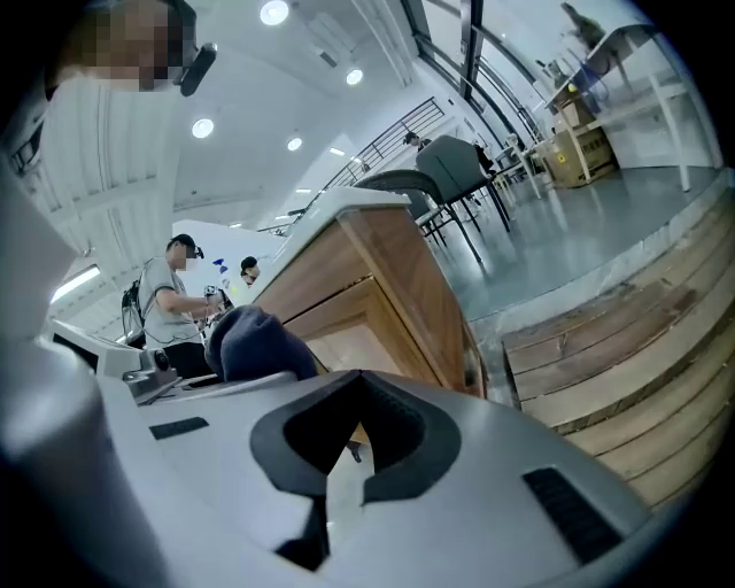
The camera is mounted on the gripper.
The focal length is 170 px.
Depth check: is pixel (231, 160) in front of the cloth at pixel (257, 343) from the camera's point of view? (yes/no) No.
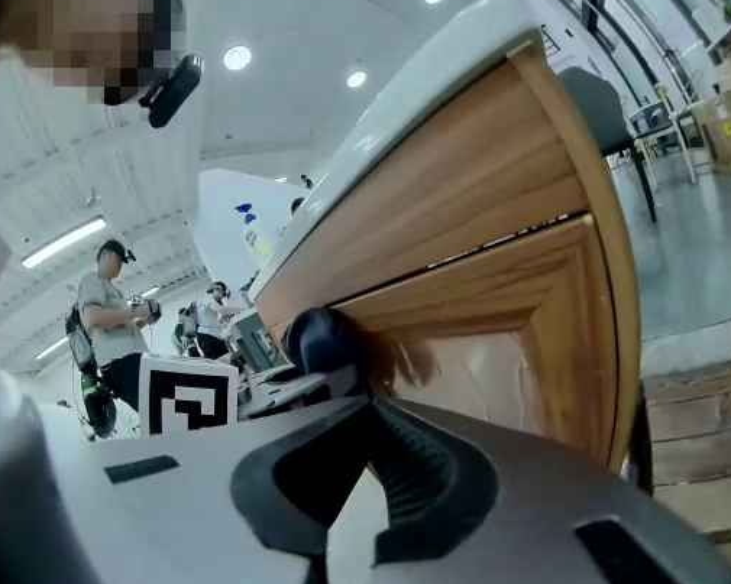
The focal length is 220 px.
Depth check: is pixel (537, 207) in front of pixel (379, 308) from the camera's point of view? (yes/no) Yes.
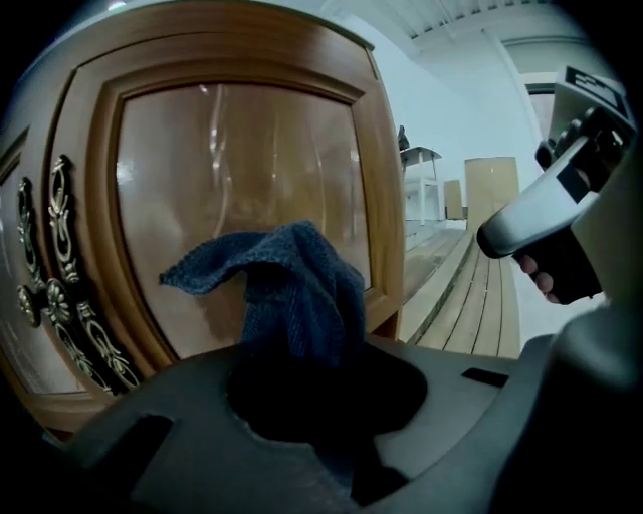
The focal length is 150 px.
Depth check: is pixel (421, 141) in front of the wooden cabinet door at pixel (231, 171) from the camera's point of view? (yes/no) No.
